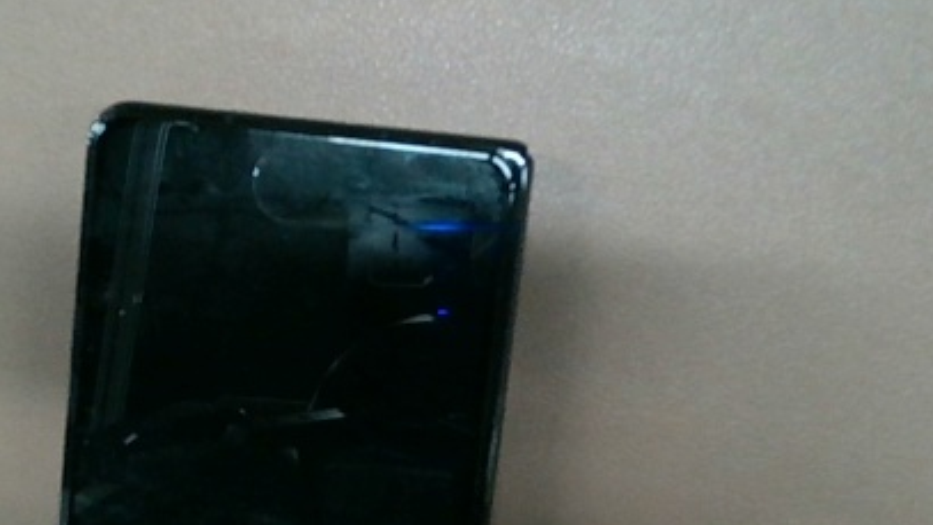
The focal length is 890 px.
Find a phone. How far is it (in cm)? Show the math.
Position in the image: (301, 285)
Edges: (68, 443), (490, 479)
Size in pixels = sqrt((490 - 68)**2 + (479 - 443)**2) = 424 px
Physical size ~ 6.7 cm
Distance from the camera = focal length * physical size / size in pixels = 890 * 6.7 / 424 = 14.1 cm
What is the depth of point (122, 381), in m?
0.140
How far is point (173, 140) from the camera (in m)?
0.135
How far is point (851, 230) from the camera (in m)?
0.140
